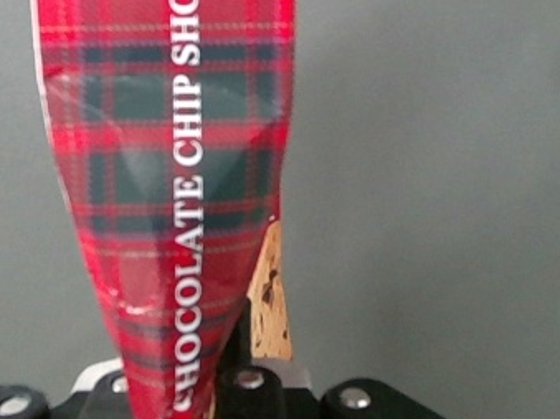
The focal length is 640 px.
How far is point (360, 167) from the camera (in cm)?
37.8
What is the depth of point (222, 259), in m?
0.10
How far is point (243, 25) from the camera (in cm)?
9.9
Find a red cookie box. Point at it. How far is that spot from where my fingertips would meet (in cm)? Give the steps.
Where the fingertips would meet: at (196, 322), depth ≈ 16.3 cm
Red cookie box: at (166, 43), depth ≈ 9.8 cm
Ahead = object depth - fingertip depth = 9.8 - 16.3 = -6.5 cm
Right of the fingertips ≈ 0.0 cm
Down from the fingertips ≈ -6.4 cm
Total distance = √(ahead² + right² + down²) = √((-6.5)² + 0.0² + (-6.4)²) = 9.1 cm
